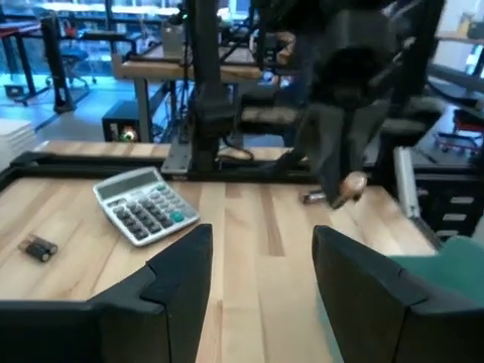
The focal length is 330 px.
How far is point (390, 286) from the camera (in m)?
0.064
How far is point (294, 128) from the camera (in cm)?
29.8
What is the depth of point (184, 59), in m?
1.931
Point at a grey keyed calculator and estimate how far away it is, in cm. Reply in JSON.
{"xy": [148, 211], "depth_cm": 52.2}
